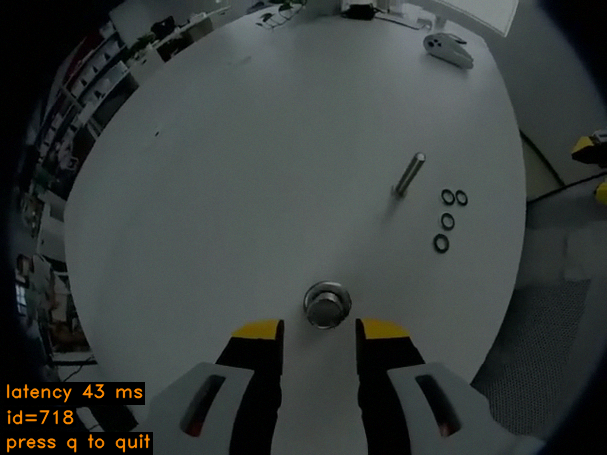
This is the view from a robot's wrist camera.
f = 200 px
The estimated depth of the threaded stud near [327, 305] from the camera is 3.9 inches.
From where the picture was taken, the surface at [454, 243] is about 6.6 inches away.
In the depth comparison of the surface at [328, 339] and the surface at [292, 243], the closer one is the surface at [328, 339].
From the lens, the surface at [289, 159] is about 8.1 inches away.
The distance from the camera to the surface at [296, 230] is 7.2 inches.
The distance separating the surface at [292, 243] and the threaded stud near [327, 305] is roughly 3.5 inches.
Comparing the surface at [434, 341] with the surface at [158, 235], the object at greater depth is the surface at [158, 235].
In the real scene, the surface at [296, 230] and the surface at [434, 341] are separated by 6.7 inches, point to point.
